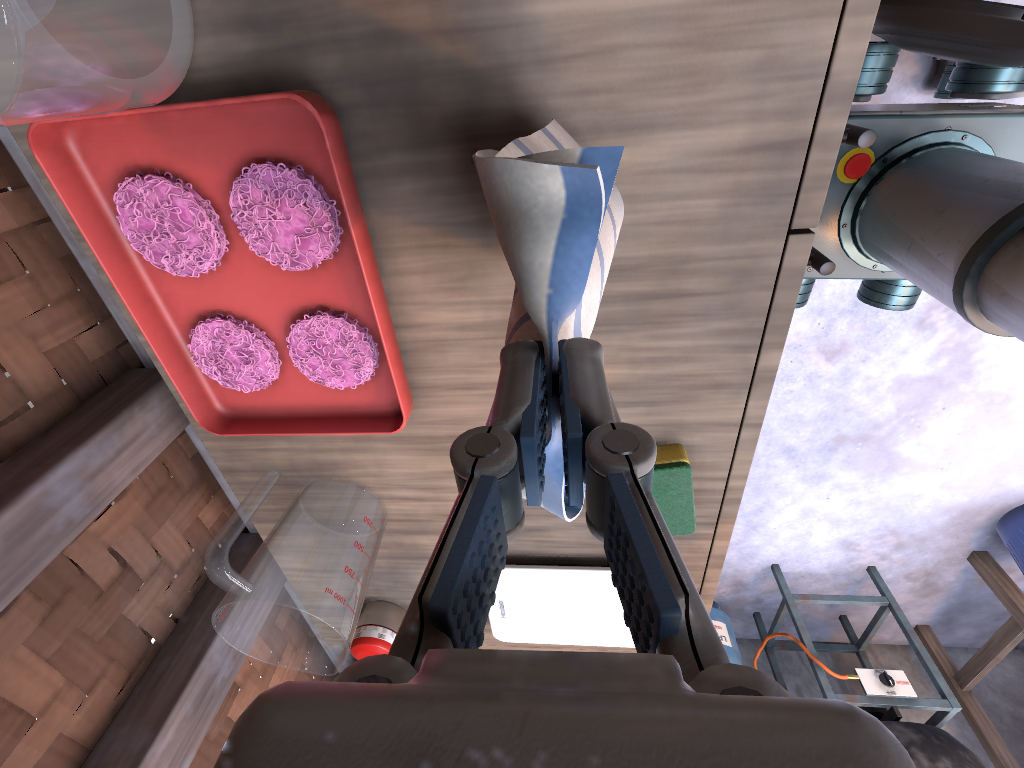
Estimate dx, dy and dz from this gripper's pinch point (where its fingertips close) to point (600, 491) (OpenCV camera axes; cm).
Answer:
(0.7, 1.9, -3.5)

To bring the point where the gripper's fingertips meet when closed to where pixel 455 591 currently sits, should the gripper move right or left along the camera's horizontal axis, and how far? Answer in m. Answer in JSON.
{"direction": "left", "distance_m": 0.021}

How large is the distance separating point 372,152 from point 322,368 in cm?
18.0

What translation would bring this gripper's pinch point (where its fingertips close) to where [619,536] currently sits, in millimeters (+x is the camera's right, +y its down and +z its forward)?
(9, 24, -47)

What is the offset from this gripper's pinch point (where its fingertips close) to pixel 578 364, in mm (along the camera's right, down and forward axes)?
(6, -10, -10)

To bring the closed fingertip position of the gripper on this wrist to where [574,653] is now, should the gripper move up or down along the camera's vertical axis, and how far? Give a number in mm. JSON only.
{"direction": "down", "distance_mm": 29}

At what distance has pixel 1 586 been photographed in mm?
335

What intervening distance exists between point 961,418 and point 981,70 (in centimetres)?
109.7

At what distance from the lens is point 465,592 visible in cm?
8.0

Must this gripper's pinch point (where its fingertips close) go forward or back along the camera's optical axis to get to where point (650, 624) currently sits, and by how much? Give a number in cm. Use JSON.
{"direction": "back", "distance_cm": 6.1}

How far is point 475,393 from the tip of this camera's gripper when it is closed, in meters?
0.287

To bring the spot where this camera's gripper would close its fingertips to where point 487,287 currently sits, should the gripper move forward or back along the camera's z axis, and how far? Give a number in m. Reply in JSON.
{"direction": "forward", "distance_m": 0.224}

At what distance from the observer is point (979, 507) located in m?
1.541

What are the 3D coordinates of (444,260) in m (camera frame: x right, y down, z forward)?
(-0.051, -0.092, 0.350)

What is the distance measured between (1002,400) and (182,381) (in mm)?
1883

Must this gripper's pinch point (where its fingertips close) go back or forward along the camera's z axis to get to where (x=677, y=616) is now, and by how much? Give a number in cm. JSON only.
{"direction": "back", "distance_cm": 6.6}

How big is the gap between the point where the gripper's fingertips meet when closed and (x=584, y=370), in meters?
0.016

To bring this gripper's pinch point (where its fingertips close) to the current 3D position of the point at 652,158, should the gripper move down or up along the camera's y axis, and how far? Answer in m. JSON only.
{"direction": "up", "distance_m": 0.149}

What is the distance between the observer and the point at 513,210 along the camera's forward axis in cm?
12.4

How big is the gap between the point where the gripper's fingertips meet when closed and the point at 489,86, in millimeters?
239
